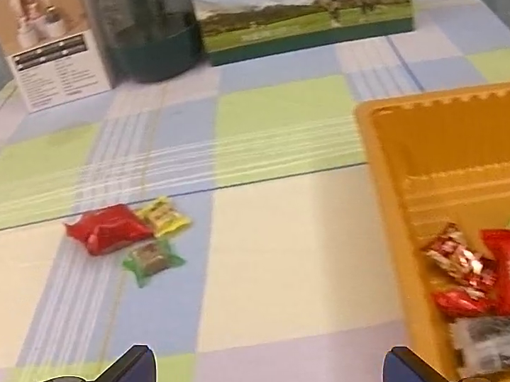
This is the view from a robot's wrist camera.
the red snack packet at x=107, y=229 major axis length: 5.5 cm.
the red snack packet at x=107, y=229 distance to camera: 42.6 cm.
